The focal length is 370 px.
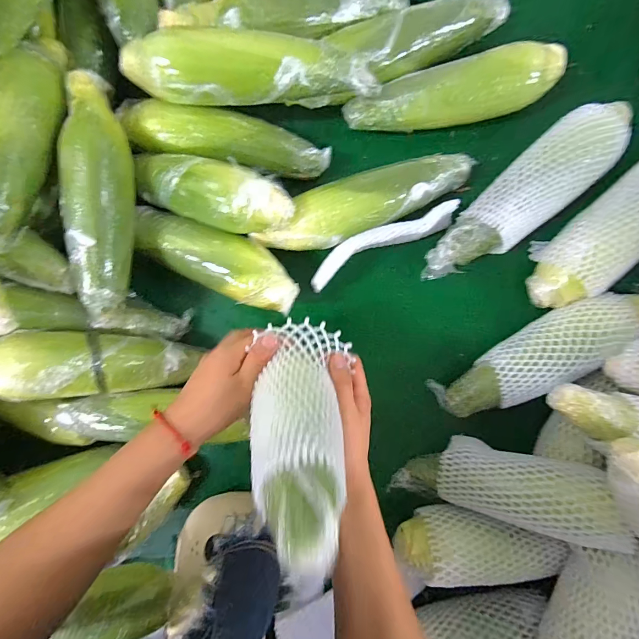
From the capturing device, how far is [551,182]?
38.4 cm

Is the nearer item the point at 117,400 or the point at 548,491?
the point at 548,491

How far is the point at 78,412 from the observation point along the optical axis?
377 mm

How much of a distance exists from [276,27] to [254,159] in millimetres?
137

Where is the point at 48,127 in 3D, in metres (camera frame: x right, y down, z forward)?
(-0.265, -0.187, 0.358)

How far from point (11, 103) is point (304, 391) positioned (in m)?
0.374

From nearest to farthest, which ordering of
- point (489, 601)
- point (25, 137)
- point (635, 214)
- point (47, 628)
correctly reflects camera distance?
point (47, 628), point (25, 137), point (635, 214), point (489, 601)

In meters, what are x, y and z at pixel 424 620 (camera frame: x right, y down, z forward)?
(0.118, 0.340, 0.414)

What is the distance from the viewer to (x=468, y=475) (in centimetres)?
39.1

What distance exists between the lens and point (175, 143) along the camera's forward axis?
1.302ft

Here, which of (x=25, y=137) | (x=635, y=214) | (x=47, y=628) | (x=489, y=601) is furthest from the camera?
(x=489, y=601)

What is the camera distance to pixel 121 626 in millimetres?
335

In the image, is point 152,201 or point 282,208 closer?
point 282,208

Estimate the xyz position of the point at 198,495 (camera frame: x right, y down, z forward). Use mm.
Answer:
(-153, 223, 465)

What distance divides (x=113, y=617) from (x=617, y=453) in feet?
1.513

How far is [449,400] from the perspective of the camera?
0.421 metres

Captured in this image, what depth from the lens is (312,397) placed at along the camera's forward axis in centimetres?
28.4

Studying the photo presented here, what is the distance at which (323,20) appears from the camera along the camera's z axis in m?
0.395

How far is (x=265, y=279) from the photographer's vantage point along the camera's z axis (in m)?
0.382

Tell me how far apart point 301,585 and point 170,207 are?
1.516 ft

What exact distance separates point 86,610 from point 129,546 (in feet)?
0.249

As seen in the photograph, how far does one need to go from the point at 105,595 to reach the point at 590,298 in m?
0.570

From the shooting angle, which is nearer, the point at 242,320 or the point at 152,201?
the point at 152,201
